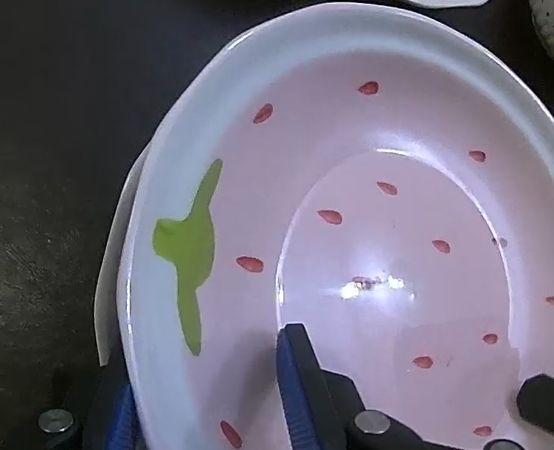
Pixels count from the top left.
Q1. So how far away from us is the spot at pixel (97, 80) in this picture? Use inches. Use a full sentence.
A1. The spot at pixel (97, 80) has a depth from the camera of 5.9 in.

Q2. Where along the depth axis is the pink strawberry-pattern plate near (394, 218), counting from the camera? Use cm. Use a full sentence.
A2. From the lens, the pink strawberry-pattern plate near (394, 218) is about 16.1 cm away.

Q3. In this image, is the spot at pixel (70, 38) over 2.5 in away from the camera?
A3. Yes.

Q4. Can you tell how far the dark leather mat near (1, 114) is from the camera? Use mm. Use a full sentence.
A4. Measured from the camera, the dark leather mat near (1, 114) is 139 mm away.

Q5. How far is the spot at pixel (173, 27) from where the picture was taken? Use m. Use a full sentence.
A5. The spot at pixel (173, 27) is at a depth of 0.162 m.

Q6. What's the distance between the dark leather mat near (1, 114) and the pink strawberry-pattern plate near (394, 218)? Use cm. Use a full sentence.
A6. A straight line from the dark leather mat near (1, 114) to the pink strawberry-pattern plate near (394, 218) would be 14.6 cm long.

